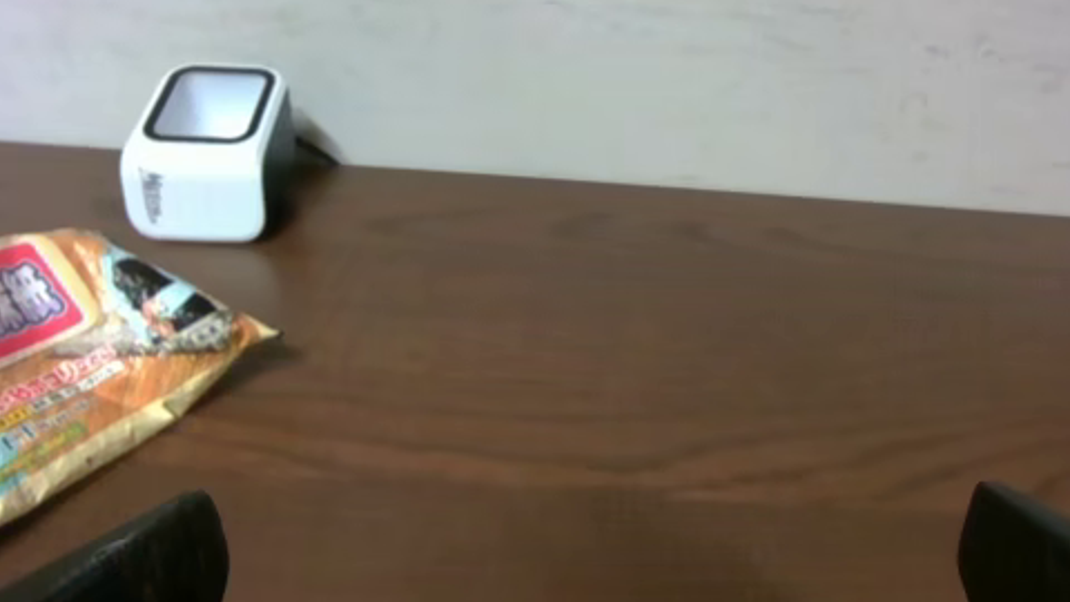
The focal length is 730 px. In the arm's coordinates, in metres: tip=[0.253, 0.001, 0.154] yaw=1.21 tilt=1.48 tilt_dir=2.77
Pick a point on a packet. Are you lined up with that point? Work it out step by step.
Packet: pixel (10, 389)
Where the gripper would land, going straight down: below the image
Error right in the image ≈ -0.222 m
Error up in the image ≈ 0.162 m
Image right, in the arm's axes = (cos(yaw), sin(yaw)) = (cos(1.21), sin(1.21)) = (0.353, 0.936)
Image up, in the arm's axes = (-sin(yaw), cos(yaw)) = (-0.936, 0.353)
Move = error right × image right + error up × image up = -0.222 × (0.353, 0.936) + 0.162 × (-0.936, 0.353) = (-0.230, -0.151) m
New position = tip + move = (0.253, 0.001) + (-0.230, -0.151) = (0.023, -0.150) m
Length of the move = √((-0.230)² + (-0.151)²) = 0.275 m
Lined up (within 0.02 m)? 0.275 ≥ 0.02, so no
